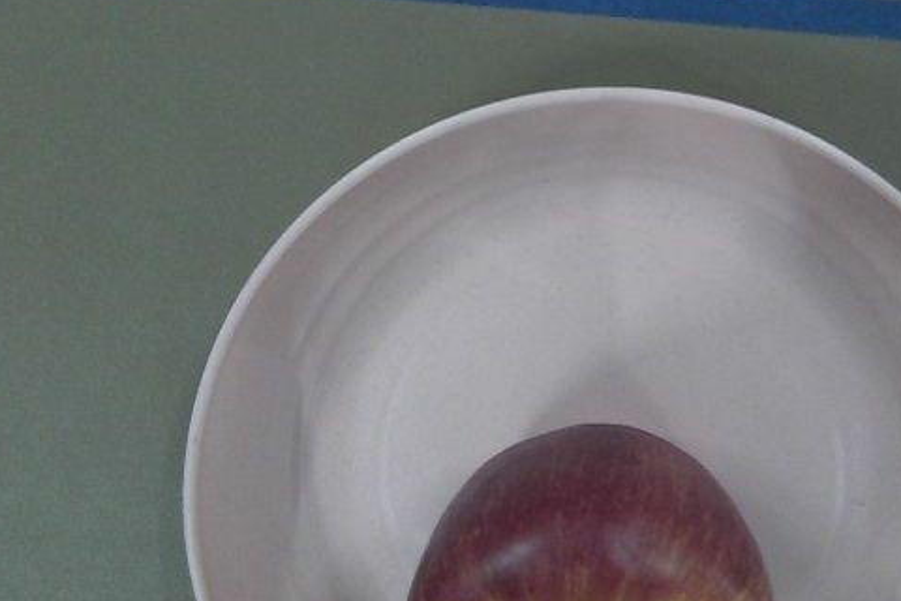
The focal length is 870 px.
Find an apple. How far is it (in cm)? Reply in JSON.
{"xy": [590, 532], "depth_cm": 17.4}
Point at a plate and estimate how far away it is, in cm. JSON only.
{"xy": [674, 265], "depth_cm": 22.5}
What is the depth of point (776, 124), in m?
0.206
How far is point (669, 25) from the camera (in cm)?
23.2
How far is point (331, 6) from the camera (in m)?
0.237
